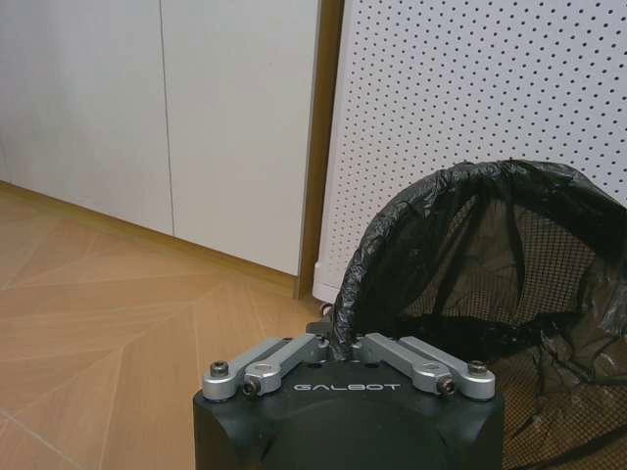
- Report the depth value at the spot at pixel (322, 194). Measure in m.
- 0.870 metres.
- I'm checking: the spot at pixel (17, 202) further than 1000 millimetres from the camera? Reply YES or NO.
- YES.
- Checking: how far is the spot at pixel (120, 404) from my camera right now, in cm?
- 62.9 centimetres.
